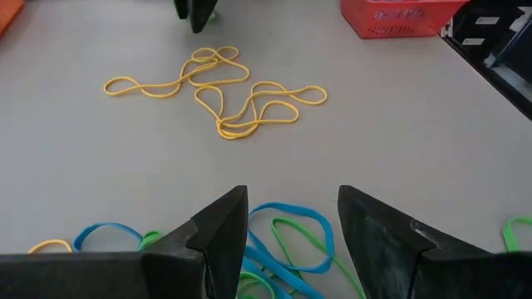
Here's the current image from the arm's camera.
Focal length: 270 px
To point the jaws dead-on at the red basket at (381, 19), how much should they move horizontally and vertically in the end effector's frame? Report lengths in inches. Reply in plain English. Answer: The in-plane displacement from the gripper axis to the red basket at (381, 19) amounts to 5.6 inches right and 4.0 inches up.
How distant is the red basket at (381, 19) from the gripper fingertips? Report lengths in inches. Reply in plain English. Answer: From the fingertips, the distance to the red basket at (381, 19) comes to 14.0 inches.
